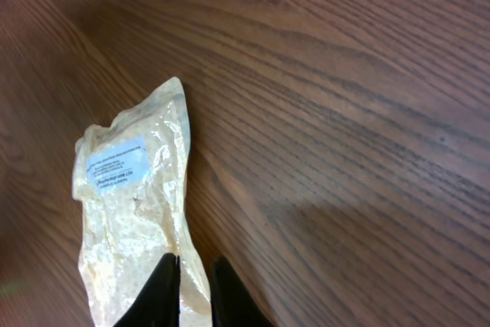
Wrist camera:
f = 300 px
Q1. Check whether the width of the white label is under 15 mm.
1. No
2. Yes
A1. 1

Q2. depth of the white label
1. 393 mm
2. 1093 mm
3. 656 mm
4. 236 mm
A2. 4

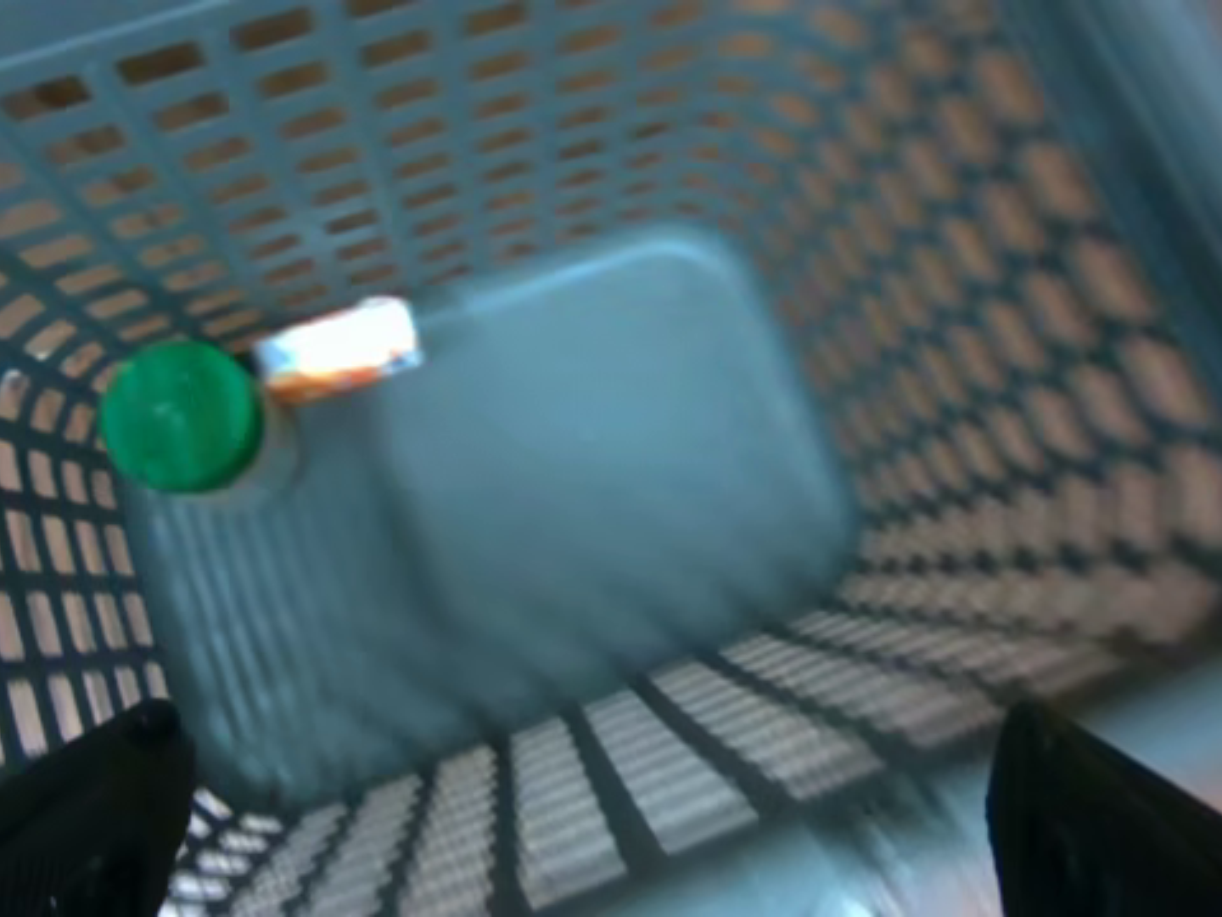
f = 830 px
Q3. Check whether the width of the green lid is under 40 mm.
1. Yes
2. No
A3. 2

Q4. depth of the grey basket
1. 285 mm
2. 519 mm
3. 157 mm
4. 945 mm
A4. 1

